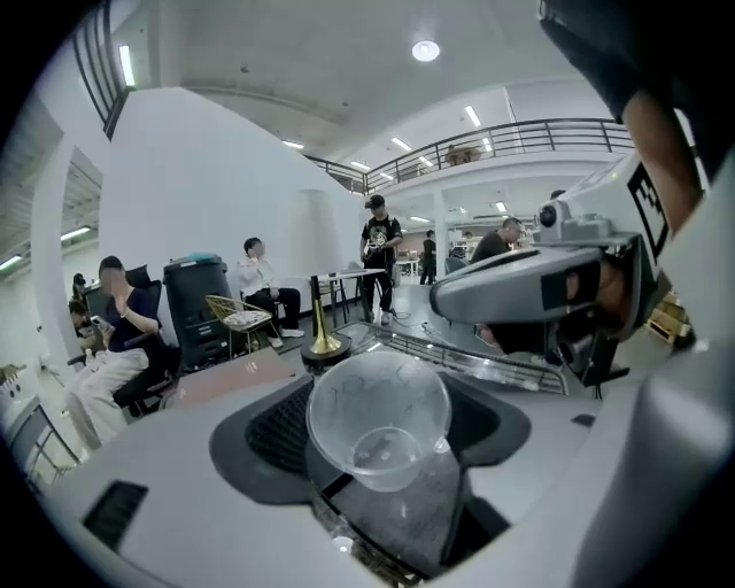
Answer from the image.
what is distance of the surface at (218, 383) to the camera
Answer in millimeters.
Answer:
roughly 255 millimeters
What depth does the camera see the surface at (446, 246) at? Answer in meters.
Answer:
roughly 3.828 meters
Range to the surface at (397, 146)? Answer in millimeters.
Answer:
roughly 5772 millimeters
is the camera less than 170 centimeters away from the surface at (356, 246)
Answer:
nope
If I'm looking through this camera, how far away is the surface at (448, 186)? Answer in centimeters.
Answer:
roughly 340.7 centimeters
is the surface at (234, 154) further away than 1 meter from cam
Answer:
yep
